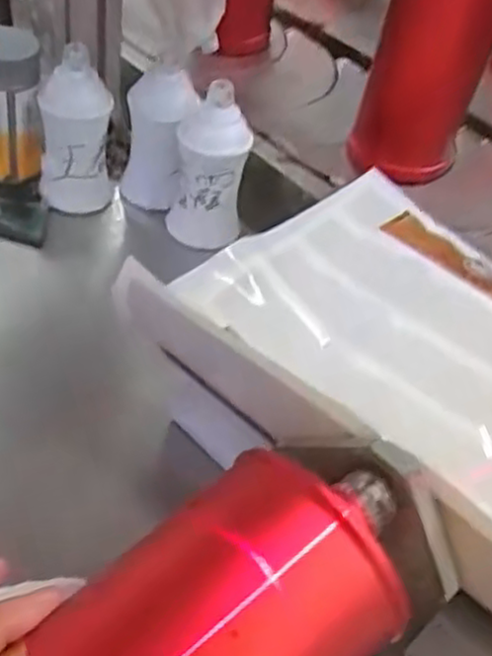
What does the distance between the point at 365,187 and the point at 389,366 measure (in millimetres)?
166

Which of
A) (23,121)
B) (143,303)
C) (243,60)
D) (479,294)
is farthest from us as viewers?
(243,60)

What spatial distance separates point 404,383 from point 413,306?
6.3 centimetres

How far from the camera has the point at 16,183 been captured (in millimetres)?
606

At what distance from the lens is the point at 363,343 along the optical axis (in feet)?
1.483

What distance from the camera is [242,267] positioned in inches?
17.77

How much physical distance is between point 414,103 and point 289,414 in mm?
369

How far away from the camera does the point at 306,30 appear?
0.835 metres

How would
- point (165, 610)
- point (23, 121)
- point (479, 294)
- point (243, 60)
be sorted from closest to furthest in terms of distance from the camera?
1. point (165, 610)
2. point (479, 294)
3. point (23, 121)
4. point (243, 60)

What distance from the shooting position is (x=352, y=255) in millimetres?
503

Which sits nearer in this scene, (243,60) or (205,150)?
(205,150)

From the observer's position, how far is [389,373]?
0.443 m

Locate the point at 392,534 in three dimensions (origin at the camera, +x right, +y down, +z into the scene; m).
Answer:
(0.060, 0.086, 0.294)

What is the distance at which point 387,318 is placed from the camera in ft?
1.542

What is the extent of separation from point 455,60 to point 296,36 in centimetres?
28.7

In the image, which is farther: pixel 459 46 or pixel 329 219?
pixel 459 46

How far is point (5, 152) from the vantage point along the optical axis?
23.04 inches

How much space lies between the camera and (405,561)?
0.295 metres

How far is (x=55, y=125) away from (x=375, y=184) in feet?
0.809

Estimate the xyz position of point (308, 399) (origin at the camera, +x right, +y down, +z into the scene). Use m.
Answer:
(0.027, 0.033, 0.324)

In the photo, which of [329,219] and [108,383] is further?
[108,383]

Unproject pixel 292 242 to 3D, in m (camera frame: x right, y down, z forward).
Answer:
(0.030, -0.055, 0.499)

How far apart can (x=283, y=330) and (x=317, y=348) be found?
23 millimetres
